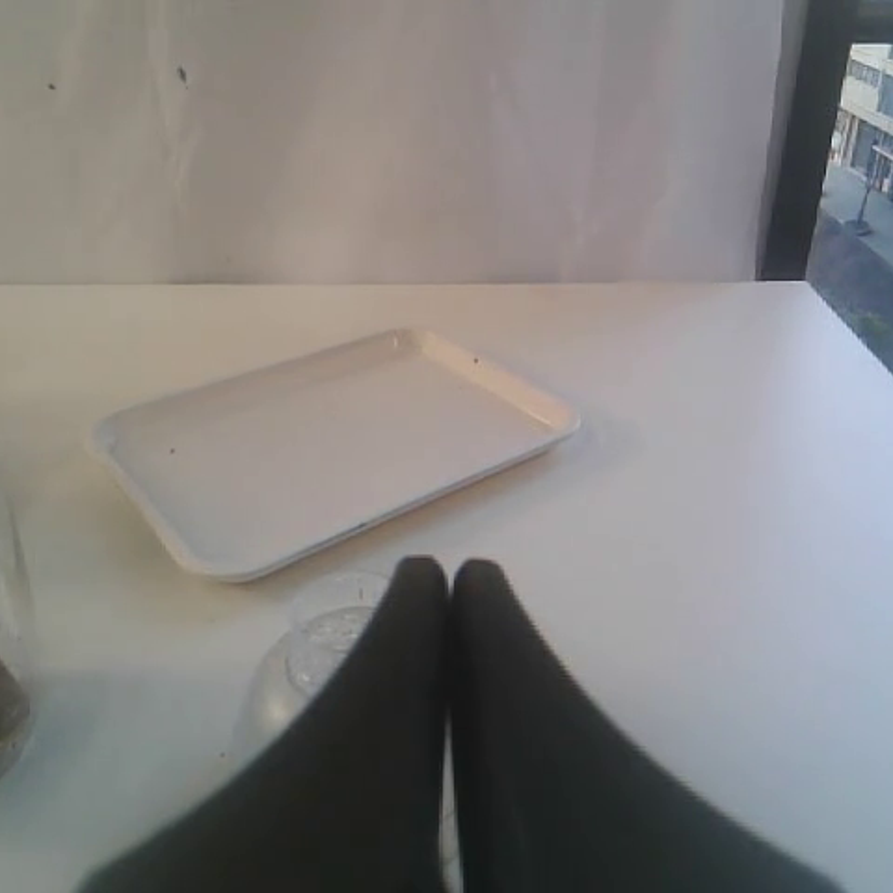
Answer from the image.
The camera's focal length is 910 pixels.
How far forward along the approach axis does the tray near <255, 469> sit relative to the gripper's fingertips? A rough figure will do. 14 in
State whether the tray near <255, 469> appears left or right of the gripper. left
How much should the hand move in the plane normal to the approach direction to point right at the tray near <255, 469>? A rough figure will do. 4 in to the left, 5 in down
